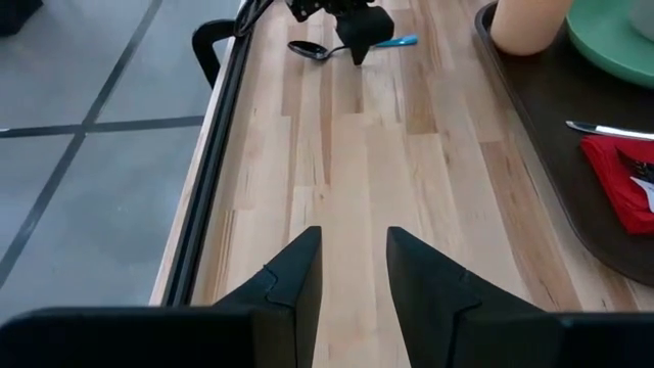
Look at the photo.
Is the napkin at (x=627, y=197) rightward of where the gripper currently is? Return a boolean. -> true
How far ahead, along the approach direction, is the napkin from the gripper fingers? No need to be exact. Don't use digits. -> twenty centimetres
